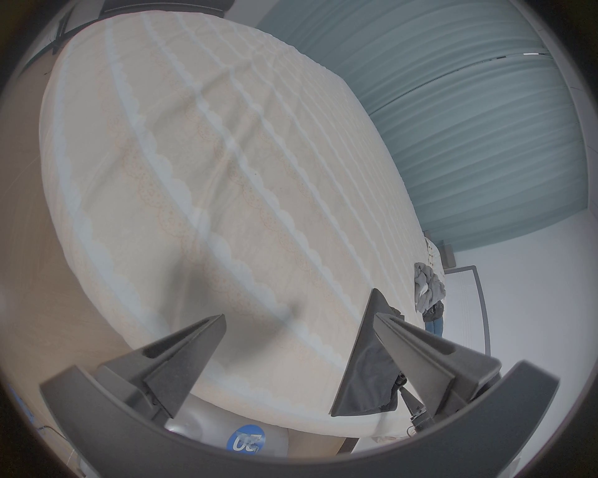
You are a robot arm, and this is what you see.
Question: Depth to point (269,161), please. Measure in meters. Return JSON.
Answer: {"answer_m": 0.182}

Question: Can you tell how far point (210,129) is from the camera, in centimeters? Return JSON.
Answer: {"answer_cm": 13.4}

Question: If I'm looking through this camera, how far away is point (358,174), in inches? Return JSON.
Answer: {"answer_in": 14.6}

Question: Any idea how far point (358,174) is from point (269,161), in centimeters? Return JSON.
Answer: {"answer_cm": 27.2}

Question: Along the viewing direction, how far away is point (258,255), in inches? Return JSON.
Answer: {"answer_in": 5.7}

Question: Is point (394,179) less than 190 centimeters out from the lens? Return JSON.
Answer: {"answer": true}

